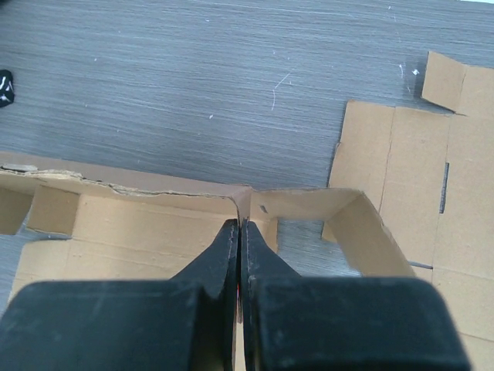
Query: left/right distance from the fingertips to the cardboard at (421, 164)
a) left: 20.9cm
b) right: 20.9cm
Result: b
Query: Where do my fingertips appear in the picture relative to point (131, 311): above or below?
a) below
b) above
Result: b
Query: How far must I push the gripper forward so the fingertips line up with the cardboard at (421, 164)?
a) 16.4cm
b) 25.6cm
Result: a
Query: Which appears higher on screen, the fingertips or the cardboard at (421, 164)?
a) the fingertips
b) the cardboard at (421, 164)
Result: b
